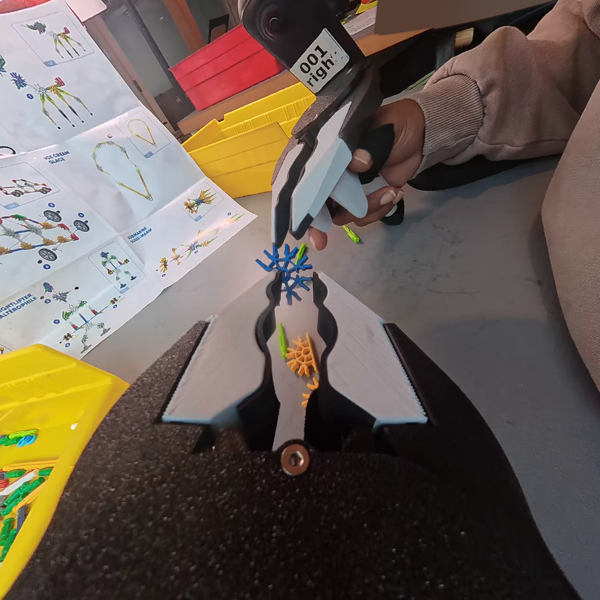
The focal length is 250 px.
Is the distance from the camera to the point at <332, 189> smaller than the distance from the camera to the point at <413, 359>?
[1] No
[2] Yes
1
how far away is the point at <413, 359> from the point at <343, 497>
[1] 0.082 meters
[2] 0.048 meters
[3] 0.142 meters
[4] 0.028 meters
2
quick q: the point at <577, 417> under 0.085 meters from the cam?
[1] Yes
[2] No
2
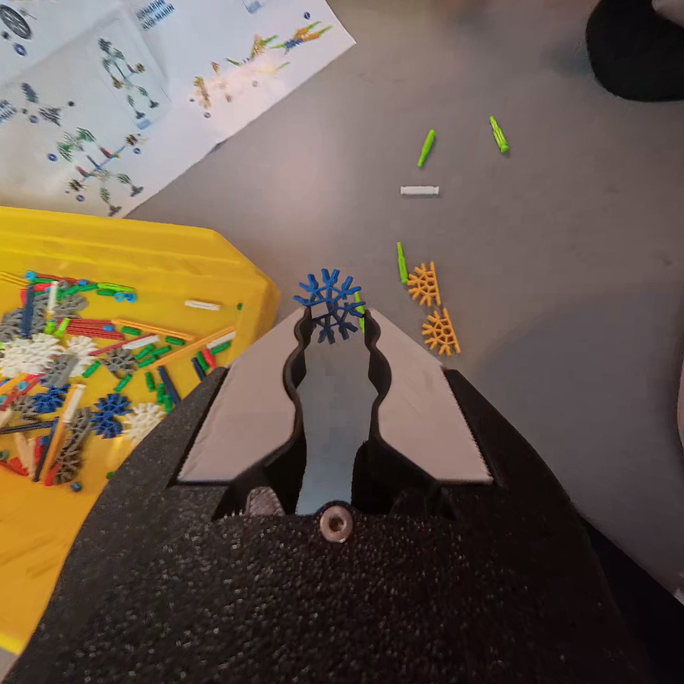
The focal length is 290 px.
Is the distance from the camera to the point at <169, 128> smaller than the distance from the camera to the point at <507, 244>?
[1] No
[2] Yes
1
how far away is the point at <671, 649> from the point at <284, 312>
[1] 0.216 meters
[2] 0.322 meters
2
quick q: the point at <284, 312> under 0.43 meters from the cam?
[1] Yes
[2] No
1
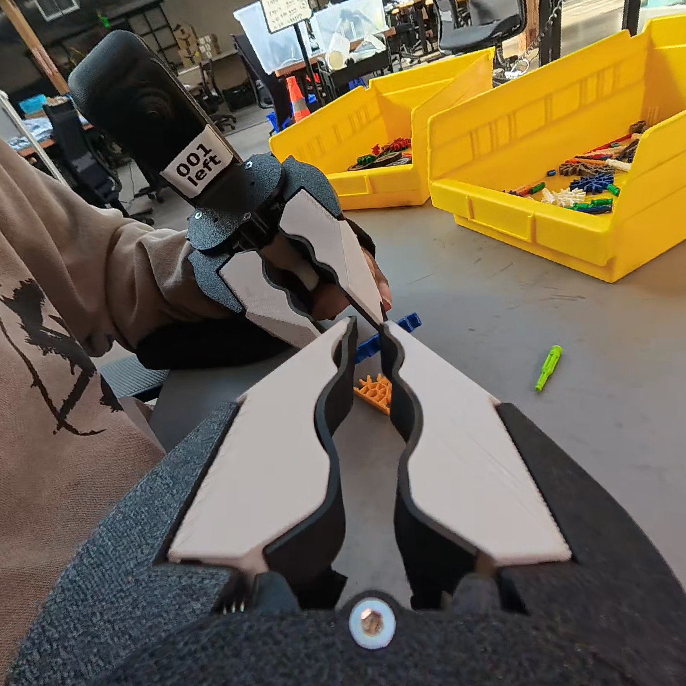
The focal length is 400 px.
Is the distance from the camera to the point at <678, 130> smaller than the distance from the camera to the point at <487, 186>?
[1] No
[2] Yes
2
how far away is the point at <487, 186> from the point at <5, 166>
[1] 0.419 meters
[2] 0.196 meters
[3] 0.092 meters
1
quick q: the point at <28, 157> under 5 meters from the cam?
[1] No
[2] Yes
2
